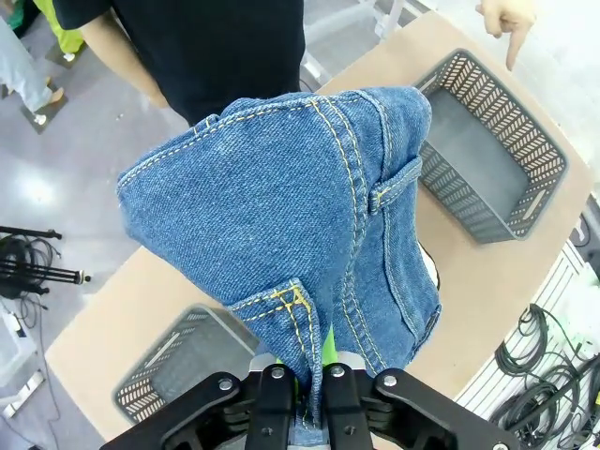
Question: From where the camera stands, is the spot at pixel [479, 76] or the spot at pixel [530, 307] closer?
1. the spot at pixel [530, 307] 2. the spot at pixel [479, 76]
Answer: 2.

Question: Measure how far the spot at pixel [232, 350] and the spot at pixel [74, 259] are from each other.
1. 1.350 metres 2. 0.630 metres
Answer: 1.

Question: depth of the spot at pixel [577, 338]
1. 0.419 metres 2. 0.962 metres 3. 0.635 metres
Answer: 3.

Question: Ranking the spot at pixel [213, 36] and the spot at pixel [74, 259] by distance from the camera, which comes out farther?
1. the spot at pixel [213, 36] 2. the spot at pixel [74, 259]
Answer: 2.

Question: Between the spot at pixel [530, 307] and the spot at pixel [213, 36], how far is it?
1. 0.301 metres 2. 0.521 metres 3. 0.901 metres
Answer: 3.

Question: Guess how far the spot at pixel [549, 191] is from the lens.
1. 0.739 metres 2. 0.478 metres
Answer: 2.

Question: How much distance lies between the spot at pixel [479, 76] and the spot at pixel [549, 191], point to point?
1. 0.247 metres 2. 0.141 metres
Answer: 1.

